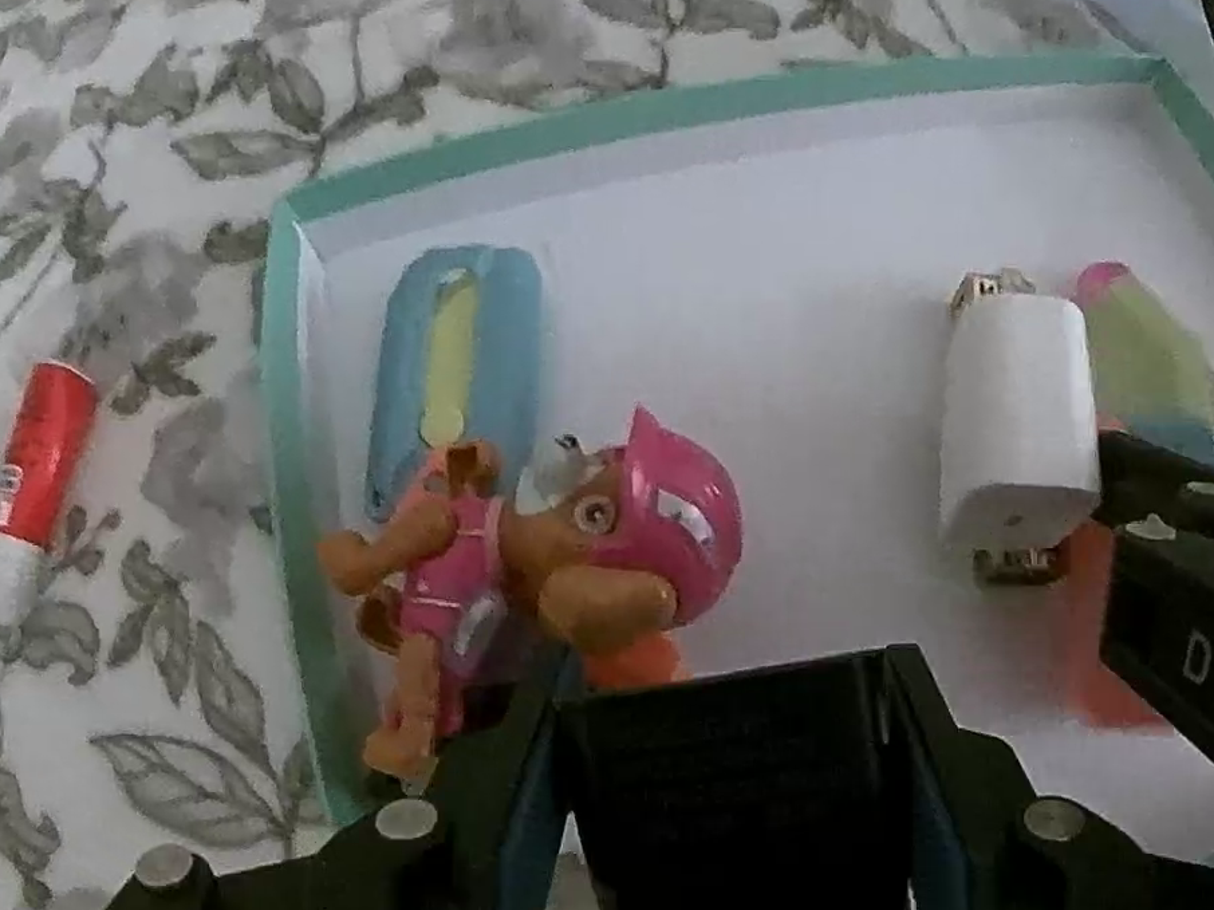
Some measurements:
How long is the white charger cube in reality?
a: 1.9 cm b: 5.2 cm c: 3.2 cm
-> b: 5.2 cm
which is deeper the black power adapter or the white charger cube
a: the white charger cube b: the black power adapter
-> a: the white charger cube
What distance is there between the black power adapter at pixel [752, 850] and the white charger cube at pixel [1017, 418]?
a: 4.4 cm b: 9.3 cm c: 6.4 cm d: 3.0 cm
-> b: 9.3 cm
